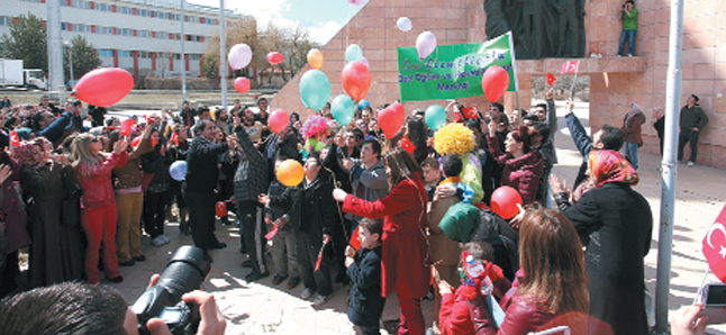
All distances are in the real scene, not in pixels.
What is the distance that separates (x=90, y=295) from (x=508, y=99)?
13316mm

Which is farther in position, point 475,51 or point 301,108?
point 301,108

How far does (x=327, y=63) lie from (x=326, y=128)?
8433 mm

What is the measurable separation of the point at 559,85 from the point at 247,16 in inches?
1294

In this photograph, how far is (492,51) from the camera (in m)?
7.86

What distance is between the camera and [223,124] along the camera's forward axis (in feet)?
28.8

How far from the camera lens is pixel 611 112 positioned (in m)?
14.8

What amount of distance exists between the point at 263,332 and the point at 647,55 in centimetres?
1317

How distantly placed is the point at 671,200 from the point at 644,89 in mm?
11515

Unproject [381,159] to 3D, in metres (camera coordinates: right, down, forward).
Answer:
(0.17, -0.08, 4.54)

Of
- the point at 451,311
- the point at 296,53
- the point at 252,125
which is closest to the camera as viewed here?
the point at 451,311

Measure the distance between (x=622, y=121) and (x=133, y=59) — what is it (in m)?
62.3

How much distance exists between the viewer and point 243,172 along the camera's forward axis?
218 inches

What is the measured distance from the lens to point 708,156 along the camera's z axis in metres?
11.8

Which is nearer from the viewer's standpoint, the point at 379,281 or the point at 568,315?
the point at 568,315

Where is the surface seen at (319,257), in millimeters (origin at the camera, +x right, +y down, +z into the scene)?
(-398, 832, 4462)

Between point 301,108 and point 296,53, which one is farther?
point 296,53

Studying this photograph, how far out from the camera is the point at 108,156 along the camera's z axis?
5.24 meters

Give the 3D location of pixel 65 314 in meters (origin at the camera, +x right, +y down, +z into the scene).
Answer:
(-0.72, 0.35, 1.17)

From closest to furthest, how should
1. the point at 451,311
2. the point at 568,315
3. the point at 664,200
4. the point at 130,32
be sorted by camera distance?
the point at 568,315 < the point at 451,311 < the point at 664,200 < the point at 130,32

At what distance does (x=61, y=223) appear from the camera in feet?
16.3

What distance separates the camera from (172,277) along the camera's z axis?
1782 mm

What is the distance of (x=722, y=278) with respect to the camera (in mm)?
2558
